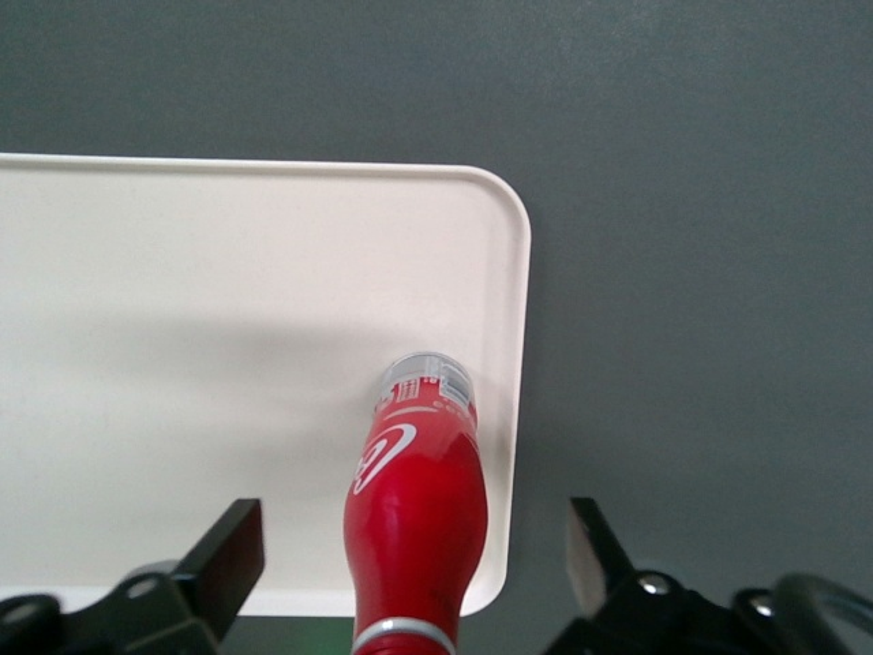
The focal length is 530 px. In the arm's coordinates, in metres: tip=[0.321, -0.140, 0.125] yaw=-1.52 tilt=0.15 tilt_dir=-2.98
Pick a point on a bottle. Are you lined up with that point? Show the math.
Bottle: pixel (415, 491)
Where the gripper would land: (409, 508)
Gap right in the picture ≈ 0.002 m
Gap up in the picture ≈ 0.007 m
Picture right, in the arm's axes = (cos(yaw), sin(yaw)) = (cos(-1.52), sin(-1.52)) = (0.051, -0.999)
Picture up, in the arm's axes = (-sin(yaw), cos(yaw)) = (0.999, 0.051)
Move = gap right × picture right + gap up × picture up = 0.002 × (0.051, -0.999) + 0.007 × (0.999, 0.051) = (0.007, -0.002) m
Goal = tip + move = (0.321, -0.140) + (0.007, -0.002) = (0.328, -0.142) m
Distance to move = √(0.007² + (-0.002)²) = 0.007 m
Lined up (within 0.02 m)? 0.007 < 0.02, so yes
